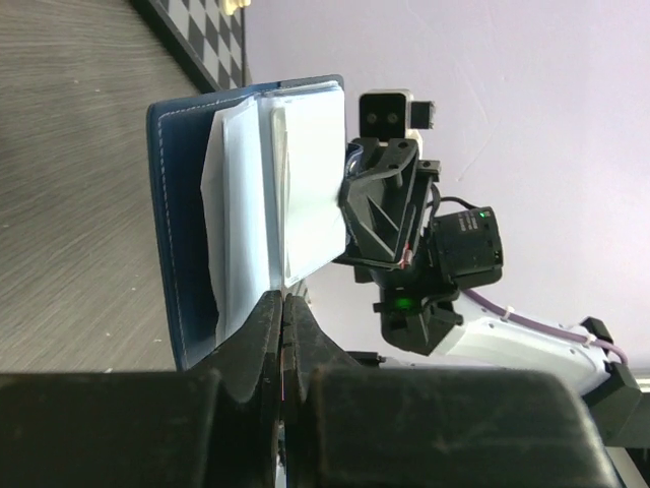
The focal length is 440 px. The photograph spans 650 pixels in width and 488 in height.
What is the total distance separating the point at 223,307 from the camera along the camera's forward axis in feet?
0.576

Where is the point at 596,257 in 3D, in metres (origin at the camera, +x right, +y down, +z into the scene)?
(0.465, 0.023, 0.791)

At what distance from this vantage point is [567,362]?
1.543ft

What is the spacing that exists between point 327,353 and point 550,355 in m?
0.451

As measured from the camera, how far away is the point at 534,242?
78.9 cm

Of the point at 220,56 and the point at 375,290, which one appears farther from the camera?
the point at 375,290

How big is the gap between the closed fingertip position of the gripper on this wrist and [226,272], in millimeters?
33

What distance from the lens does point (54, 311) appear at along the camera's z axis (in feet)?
0.802

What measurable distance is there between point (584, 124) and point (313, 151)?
649mm

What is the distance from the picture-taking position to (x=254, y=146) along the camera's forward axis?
0.186 m

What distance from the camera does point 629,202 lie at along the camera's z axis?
0.753 meters

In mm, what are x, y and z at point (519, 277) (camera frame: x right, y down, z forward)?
(345, 59, 813)

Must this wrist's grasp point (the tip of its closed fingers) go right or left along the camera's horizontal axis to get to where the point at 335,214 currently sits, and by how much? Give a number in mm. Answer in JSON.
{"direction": "right", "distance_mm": 22}

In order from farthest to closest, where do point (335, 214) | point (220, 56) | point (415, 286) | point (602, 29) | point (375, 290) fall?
point (375, 290) > point (602, 29) > point (220, 56) > point (415, 286) > point (335, 214)

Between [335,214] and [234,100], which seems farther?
[335,214]

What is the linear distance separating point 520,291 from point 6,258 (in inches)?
31.59

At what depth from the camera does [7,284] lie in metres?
0.216

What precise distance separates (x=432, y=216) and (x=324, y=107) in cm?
20.1

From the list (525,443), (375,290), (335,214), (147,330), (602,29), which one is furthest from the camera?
(375,290)

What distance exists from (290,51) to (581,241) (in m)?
0.582

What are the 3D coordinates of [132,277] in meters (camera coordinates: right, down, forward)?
(-0.148, 0.025, 0.325)

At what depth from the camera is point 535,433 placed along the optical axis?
3.2cm

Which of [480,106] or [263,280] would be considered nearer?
[263,280]

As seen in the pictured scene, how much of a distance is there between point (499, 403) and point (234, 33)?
62.0 centimetres

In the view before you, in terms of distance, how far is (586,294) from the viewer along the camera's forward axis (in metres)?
0.817

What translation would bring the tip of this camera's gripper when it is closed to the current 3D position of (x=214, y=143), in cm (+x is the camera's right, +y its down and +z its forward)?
(-2.5, -5.6, 1.1)

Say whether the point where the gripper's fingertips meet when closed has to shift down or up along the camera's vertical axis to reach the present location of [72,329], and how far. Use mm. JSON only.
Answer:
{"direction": "down", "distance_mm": 34}
